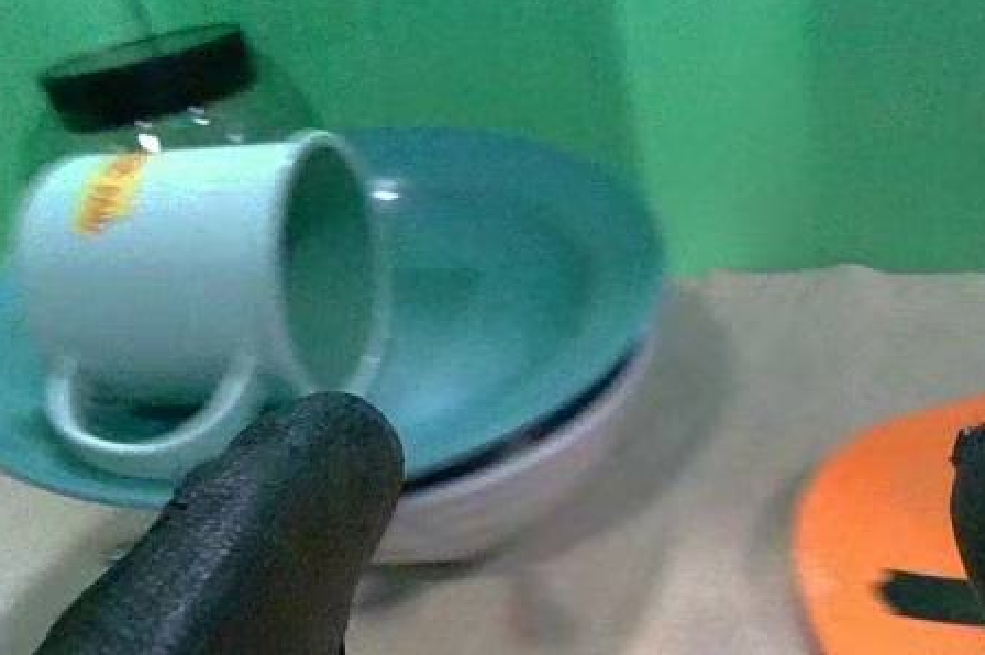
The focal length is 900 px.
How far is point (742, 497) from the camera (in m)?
0.299
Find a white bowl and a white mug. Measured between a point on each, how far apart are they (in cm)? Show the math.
White bowl: at (456, 517), depth ≈ 24.6 cm
White mug: at (212, 280), depth ≈ 22.6 cm
Difference across the image ≈ 8.7 cm
Depth difference = 24.6 - 22.6 = 2.0 cm
Distance = sqrt(difference across the image^2 + depth difference^2) = sqrt(8.7^2 + 2.0^2) = 8.9 cm
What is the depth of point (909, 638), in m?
0.228
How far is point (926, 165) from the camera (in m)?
0.382
